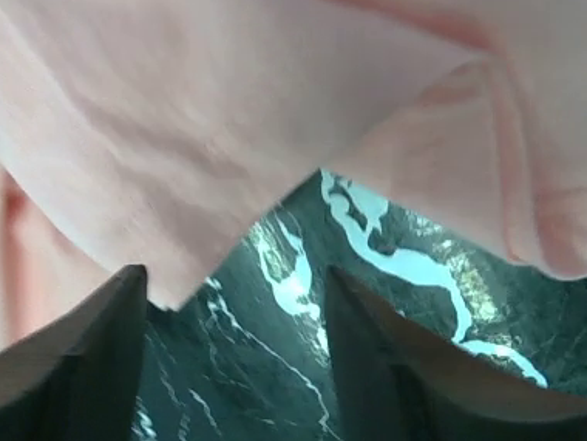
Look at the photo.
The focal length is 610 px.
For the spot at (19, 270) and the spot at (53, 398), whose distance to the camera is larger?
spot at (19, 270)
Please report the distance between the lens and the spot at (65, 423). Answer in millimetres. Digits only.
78
Is the camera more than 400 millimetres away from the spot at (110, 215)? (Y/N)
N
Need the farther of the spot at (345, 367) and the spot at (507, 291) from the camera.
spot at (507, 291)
The spot at (139, 110) — depth? Answer in millimetres. Digits only.
170
